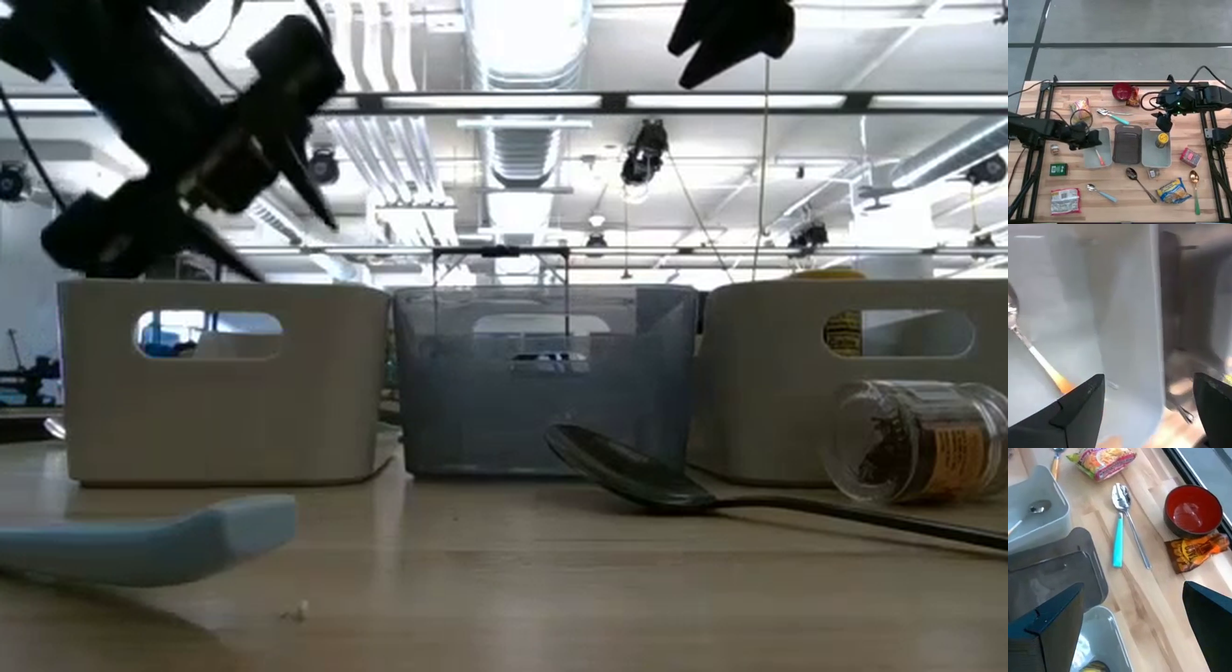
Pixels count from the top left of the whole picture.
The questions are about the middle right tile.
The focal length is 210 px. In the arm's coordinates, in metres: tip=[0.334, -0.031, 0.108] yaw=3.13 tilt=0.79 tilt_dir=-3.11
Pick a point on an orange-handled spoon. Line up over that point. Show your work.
Orange-handled spoon: pixel (1017, 332)
Spot straight below the gripper: (1052, 338)
Gap right in the image ≈ -0.027 m
Gap up in the image ≈ 0.011 m
Image right, in the arm's axes = (cos(yaw), sin(yaw)) = (cos(3.13), sin(3.13)) = (-1.000, 0.012)
Image up, in the arm's axes = (-sin(yaw), cos(yaw)) = (-0.012, -1.000)
Move = gap right × image right + gap up × image up = -0.027 × (-1.000, 0.012) + 0.011 × (-0.012, -1.000) = (0.027, -0.011) m
Target = tip + move = (0.334, -0.031) + (0.027, -0.011) = (0.361, -0.042) m
Length of the move = √(0.027² + (-0.011)²) = 0.029 m
Lined up already (within 0.02 m)? 0.029 ≥ 0.02, so no
